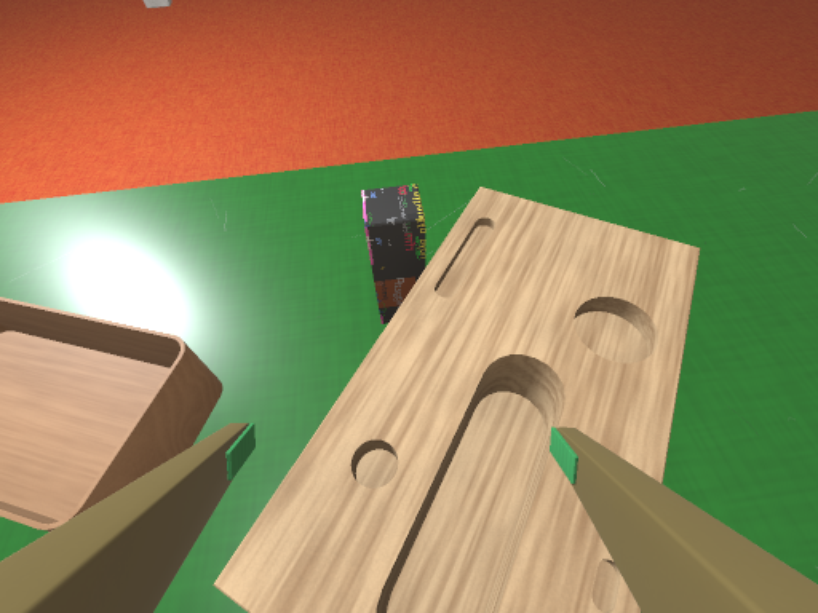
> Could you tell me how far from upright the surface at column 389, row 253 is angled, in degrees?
About 0 degrees
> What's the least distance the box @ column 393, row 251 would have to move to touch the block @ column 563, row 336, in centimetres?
About 0.6 cm
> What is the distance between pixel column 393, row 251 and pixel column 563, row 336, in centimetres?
About 9.0 cm
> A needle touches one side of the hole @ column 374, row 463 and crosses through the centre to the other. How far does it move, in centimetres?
About 1.7 cm
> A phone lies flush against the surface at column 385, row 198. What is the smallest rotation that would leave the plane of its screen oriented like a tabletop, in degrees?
About 0 degrees
